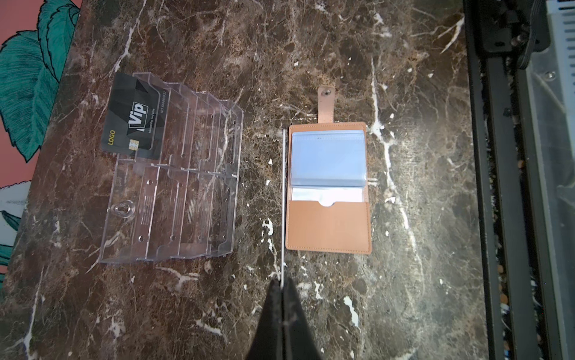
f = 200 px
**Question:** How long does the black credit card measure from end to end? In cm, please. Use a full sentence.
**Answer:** The longest side of the black credit card is approximately 8.6 cm.

